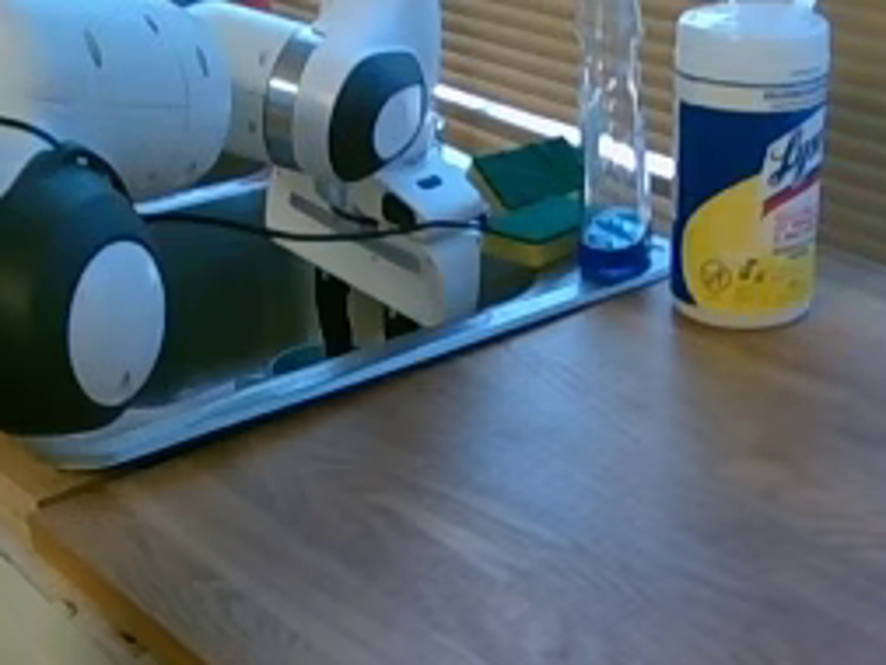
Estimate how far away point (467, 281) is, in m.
1.024
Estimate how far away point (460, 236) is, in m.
1.016
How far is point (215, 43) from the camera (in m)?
0.677
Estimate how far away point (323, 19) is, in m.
0.889
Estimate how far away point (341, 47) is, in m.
0.875
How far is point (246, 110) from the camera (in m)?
0.877
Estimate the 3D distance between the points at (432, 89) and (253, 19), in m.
0.135
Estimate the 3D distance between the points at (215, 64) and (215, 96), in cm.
1.5
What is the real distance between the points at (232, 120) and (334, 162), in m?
0.187
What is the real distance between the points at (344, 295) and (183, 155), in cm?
43.7
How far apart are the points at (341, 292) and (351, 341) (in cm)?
5.3
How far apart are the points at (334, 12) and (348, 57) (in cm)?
4.4
